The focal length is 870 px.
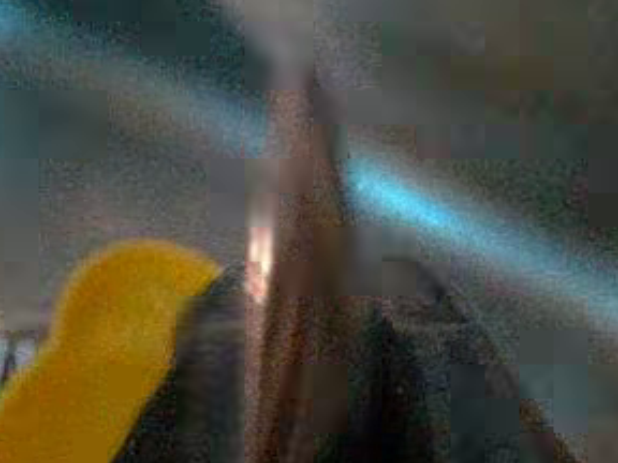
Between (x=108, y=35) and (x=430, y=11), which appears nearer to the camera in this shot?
(x=430, y=11)

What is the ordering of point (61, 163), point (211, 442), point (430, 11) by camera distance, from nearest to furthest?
point (211, 442) < point (430, 11) < point (61, 163)

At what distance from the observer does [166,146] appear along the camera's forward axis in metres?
0.318

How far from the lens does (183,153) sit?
31.7cm

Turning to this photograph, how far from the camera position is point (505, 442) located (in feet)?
0.210

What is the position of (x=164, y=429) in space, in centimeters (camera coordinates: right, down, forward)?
(-1.1, 1.5, 6.5)

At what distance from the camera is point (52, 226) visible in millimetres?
296

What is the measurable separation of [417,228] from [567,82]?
0.073 m

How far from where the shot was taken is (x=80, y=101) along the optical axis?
32.1 centimetres

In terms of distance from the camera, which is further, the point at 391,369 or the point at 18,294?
the point at 18,294

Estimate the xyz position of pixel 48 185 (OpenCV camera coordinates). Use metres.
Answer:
(-0.095, -0.017, 0.306)

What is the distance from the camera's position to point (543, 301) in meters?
0.289

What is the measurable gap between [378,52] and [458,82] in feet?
0.091

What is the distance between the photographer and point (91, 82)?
0.322m

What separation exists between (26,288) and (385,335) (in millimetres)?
228

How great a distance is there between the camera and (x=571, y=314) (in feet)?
0.938

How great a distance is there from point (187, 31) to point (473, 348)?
257 mm

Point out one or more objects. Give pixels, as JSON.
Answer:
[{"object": "metal utensil", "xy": [299, 241]}]
